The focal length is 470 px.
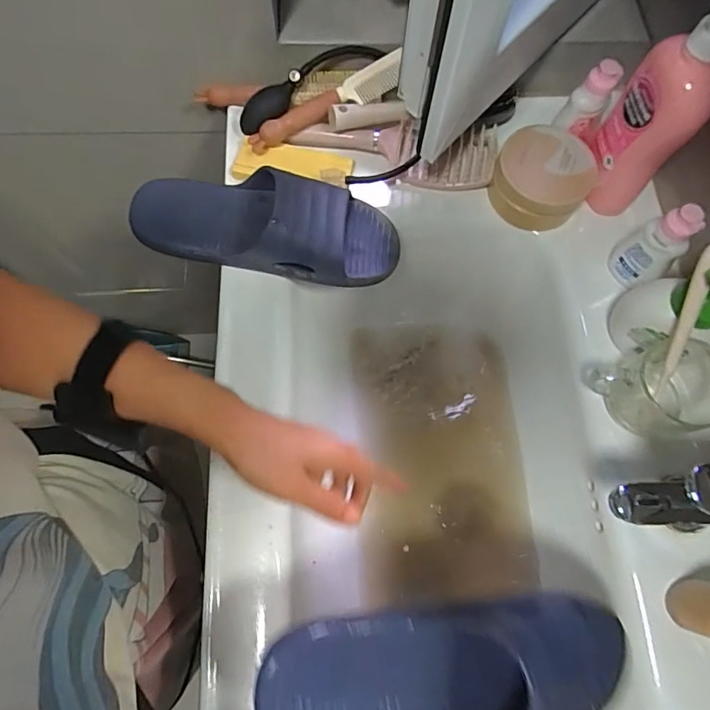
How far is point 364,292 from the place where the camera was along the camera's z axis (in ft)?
1.96

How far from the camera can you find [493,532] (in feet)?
1.73

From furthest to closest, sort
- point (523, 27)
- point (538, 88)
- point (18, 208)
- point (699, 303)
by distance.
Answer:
1. point (18, 208)
2. point (538, 88)
3. point (523, 27)
4. point (699, 303)

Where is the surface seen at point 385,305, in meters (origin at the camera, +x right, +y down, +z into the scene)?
(0.040, -0.063, 0.605)

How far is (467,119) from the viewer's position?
0.47m

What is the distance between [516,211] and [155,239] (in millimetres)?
391

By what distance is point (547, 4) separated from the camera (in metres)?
0.44

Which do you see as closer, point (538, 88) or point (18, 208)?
point (538, 88)

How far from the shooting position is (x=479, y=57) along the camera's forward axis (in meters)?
0.40

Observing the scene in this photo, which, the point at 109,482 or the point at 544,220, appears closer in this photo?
the point at 109,482

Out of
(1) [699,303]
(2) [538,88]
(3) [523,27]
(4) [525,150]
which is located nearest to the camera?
(1) [699,303]

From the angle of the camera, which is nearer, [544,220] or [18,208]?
[544,220]

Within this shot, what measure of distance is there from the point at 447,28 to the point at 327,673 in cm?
47.2

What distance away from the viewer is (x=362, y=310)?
23.76 inches

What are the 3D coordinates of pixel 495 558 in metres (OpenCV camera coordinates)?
(0.153, 0.221, 0.511)

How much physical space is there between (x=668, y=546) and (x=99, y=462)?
0.54 meters

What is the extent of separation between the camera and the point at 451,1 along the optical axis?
33.0 cm

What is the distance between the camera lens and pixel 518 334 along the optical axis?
0.59 metres

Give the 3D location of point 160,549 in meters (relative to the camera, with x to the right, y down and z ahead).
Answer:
(-0.198, 0.198, 0.478)

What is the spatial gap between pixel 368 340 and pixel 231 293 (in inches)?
7.32

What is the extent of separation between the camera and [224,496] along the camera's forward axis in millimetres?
440

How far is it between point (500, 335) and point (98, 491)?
0.47 metres

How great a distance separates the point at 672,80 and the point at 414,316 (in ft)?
1.12
